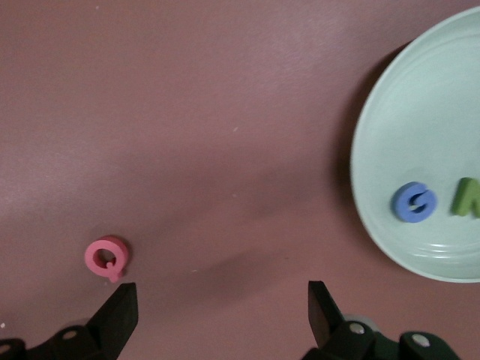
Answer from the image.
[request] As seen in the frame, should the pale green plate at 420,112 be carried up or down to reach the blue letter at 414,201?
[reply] Down.
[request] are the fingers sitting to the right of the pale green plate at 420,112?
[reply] No.
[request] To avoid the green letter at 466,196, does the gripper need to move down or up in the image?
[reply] Down.
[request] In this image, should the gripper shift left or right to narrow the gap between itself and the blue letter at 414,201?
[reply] Right.
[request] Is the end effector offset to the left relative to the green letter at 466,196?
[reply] Yes.
